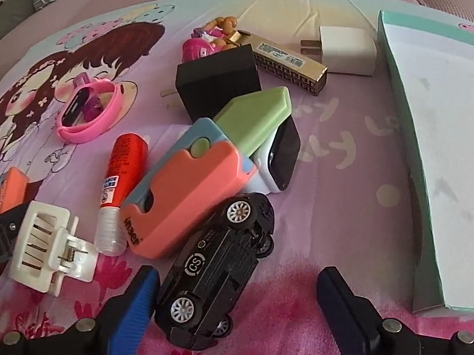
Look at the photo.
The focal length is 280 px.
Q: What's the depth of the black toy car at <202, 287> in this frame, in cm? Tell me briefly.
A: The distance between the lens and the black toy car at <202, 287> is 9.9 cm.
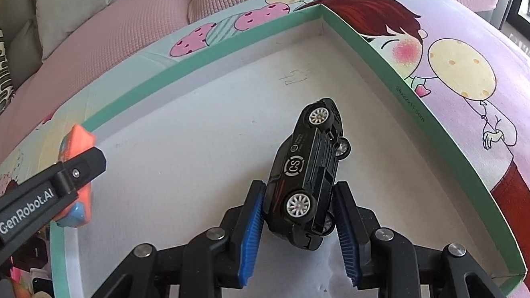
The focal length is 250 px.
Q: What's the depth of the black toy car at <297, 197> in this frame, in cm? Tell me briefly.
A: The distance between the lens and the black toy car at <297, 197> is 9.4 cm.
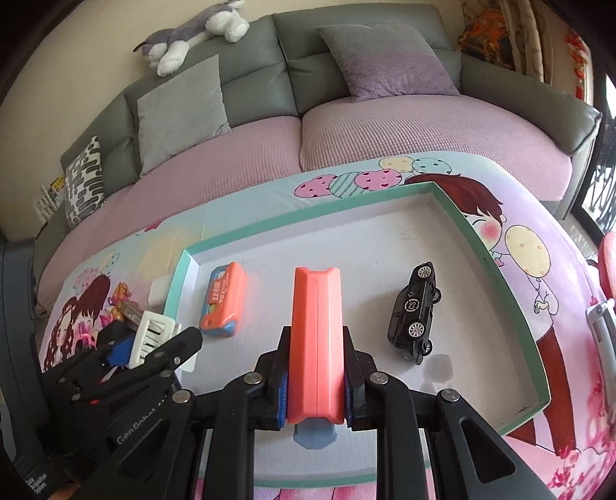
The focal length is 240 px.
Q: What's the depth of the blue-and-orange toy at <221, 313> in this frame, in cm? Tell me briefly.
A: The distance between the lens and the blue-and-orange toy at <221, 313> is 18.9 cm.
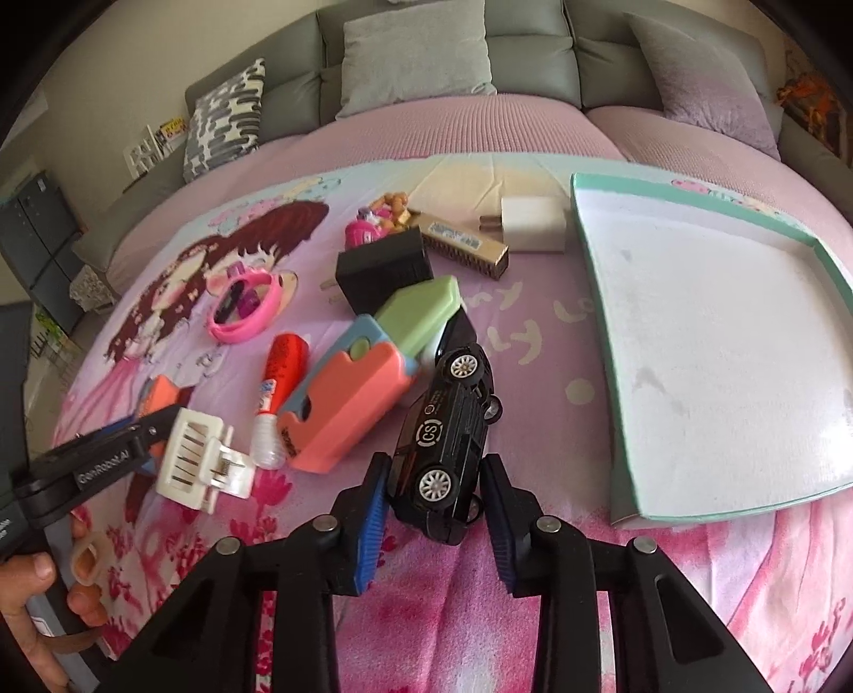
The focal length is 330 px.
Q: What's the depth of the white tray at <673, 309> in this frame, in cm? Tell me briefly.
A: The distance between the lens and the white tray at <673, 309> is 14.9 cm.
